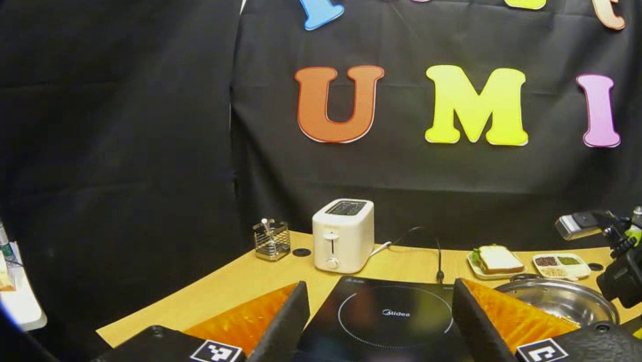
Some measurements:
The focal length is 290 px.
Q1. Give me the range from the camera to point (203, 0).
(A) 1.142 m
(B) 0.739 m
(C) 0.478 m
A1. (B)

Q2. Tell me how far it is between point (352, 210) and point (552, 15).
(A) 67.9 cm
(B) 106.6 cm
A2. (B)

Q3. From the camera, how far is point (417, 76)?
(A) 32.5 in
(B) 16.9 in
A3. (A)

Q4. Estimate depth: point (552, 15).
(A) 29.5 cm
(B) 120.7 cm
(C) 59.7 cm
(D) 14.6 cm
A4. (C)

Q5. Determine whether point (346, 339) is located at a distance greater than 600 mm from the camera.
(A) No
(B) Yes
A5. (A)

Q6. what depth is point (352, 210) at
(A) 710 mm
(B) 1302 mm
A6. (A)

